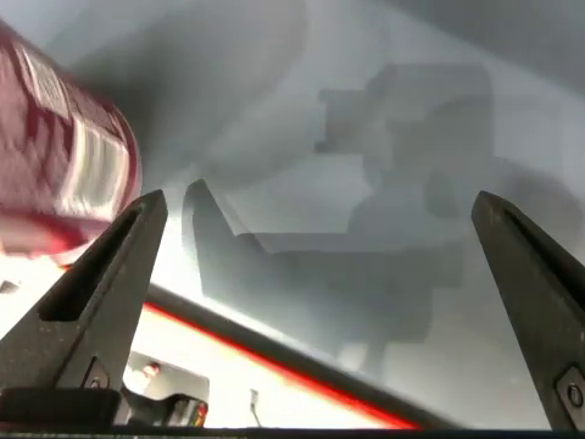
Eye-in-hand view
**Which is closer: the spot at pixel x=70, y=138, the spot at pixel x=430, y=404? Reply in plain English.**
The spot at pixel x=70, y=138.

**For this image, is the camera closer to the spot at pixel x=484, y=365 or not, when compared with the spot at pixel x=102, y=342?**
No.

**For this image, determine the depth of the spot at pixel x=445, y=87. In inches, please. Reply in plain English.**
6.2 in, roughly.

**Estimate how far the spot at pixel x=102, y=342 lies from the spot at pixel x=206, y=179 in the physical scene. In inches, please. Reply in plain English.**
About 3.0 in apart.

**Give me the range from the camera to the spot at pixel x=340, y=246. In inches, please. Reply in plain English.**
Approximately 5.9 in.

